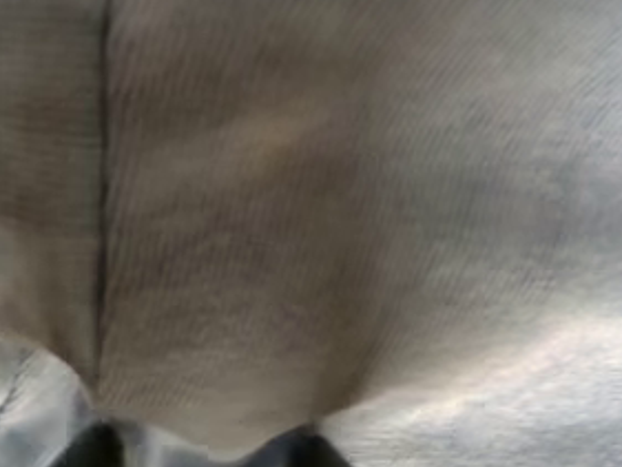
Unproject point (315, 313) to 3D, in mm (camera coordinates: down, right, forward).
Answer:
(9, 0, 83)

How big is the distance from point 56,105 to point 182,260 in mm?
22

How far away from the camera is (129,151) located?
66 mm

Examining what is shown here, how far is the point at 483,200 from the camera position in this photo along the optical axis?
77 millimetres

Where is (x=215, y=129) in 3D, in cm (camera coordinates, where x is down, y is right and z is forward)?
(-1.0, -0.9, 6.6)

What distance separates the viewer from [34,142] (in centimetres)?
6.4

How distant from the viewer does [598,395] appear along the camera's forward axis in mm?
105

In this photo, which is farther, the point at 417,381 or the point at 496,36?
the point at 417,381

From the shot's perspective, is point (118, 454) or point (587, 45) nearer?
point (587, 45)

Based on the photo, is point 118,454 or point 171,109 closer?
point 171,109

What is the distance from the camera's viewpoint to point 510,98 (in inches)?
2.75

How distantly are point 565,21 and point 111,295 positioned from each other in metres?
0.051

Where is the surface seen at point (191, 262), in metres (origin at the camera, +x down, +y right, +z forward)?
(0.003, -0.013, 0.075)

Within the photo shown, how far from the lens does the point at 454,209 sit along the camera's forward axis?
77 mm

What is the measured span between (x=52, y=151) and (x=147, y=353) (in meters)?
0.028

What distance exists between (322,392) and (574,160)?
0.129ft

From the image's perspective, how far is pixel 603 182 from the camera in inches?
3.11

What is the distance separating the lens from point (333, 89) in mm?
65

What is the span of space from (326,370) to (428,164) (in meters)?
0.029

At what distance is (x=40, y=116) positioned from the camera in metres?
0.062
